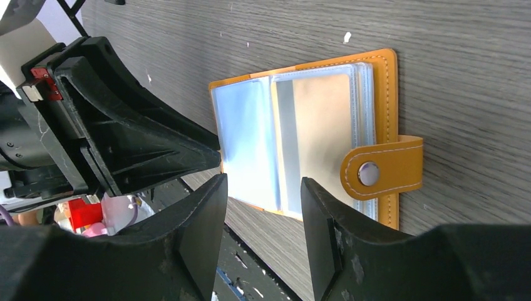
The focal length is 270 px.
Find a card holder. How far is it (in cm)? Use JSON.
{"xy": [257, 155], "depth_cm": 19.7}
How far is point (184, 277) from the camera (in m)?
0.077
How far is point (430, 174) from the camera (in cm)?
12.5
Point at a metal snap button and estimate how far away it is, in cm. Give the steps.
Pixel: (369, 170)
Edge pixels: (368, 162), (368, 185)
Size in pixels = 185 - 162 = 23 px
Actual size ≈ 1.0 cm
Depth = focal length · actual size / size in pixels = 270 · 1.0 / 23 = 11.7 cm
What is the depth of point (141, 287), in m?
0.057
